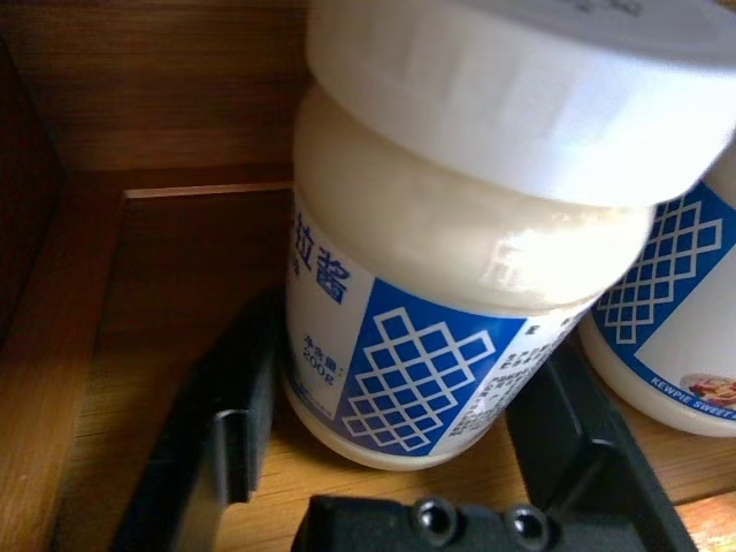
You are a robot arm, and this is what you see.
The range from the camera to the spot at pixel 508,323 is 62 millimeters.
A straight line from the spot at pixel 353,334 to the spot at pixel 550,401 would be 39 millimeters long.
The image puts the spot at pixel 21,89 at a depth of 147 millimeters.
